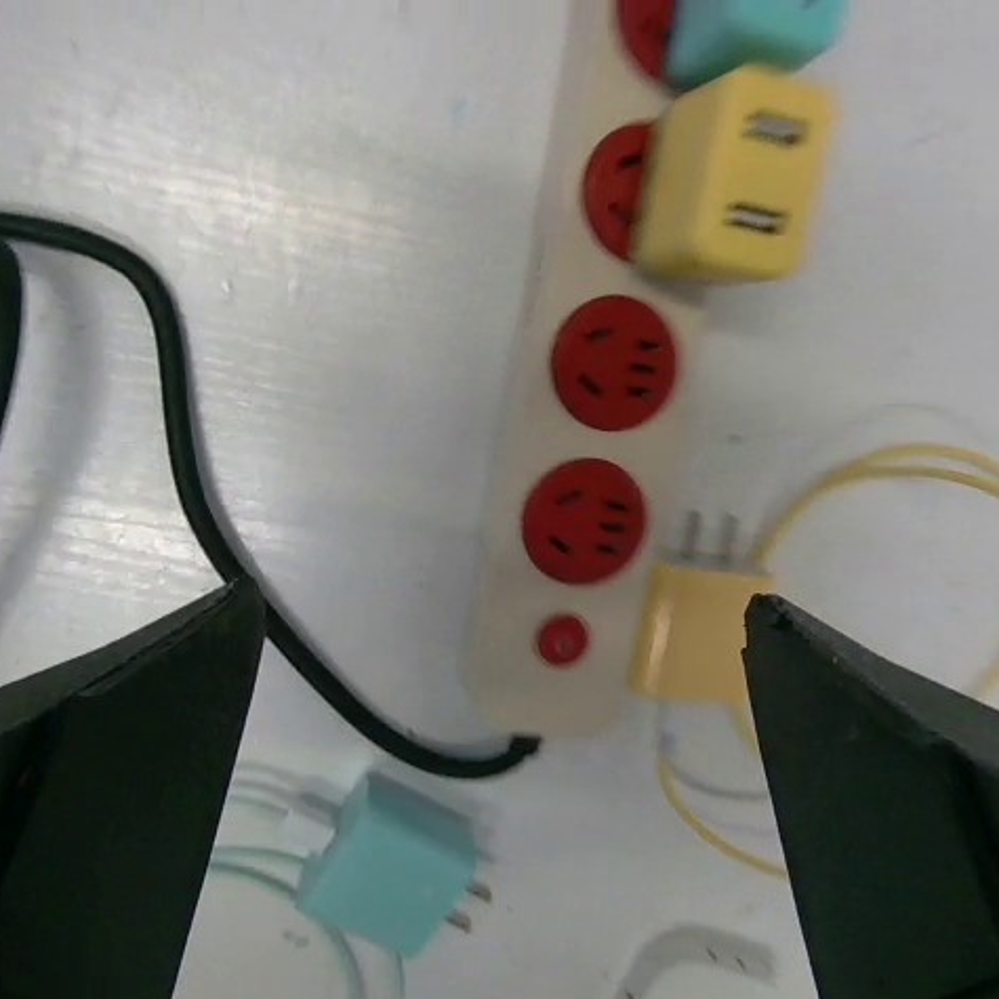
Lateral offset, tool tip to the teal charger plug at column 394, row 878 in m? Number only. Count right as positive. -0.038
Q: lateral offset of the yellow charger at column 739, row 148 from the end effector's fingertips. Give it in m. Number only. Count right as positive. +0.046
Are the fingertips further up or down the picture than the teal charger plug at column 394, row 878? Up
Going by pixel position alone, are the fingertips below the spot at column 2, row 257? Yep
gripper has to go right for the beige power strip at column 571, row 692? Yep
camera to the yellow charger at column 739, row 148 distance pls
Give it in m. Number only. 0.167
